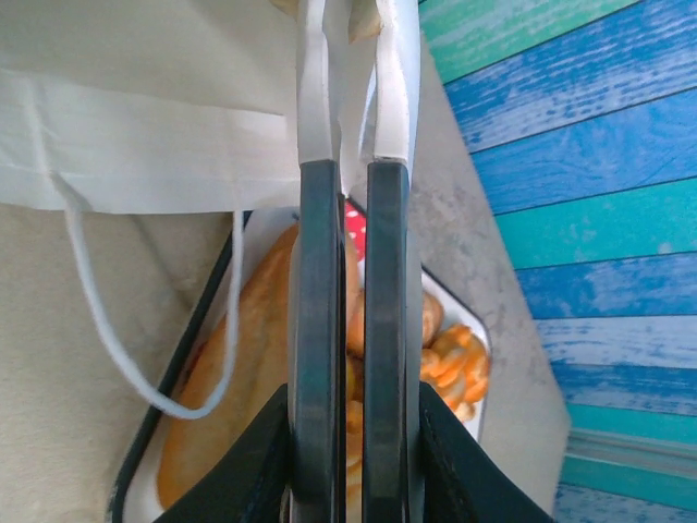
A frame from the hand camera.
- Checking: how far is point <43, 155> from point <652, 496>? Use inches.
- approx. 33.7 inches
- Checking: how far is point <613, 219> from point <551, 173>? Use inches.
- approx. 3.7 inches
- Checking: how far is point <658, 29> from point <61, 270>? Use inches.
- approx. 20.7 inches
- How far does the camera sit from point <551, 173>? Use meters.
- approx. 0.526 meters
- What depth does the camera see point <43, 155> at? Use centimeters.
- approx. 19.7 centimeters
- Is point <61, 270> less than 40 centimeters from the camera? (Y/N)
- Y
